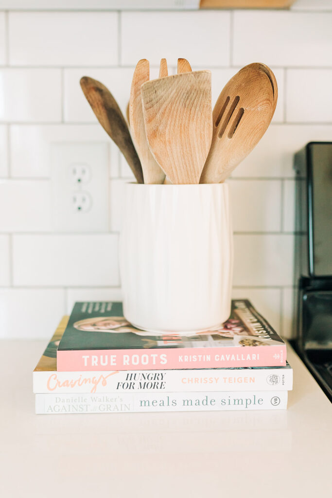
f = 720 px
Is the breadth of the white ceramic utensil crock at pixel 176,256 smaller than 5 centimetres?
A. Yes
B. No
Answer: B
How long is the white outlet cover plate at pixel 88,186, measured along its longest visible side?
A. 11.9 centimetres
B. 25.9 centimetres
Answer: A
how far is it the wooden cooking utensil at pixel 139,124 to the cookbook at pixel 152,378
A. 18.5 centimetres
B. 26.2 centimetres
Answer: B
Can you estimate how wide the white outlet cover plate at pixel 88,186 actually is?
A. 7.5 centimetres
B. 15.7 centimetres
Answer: A
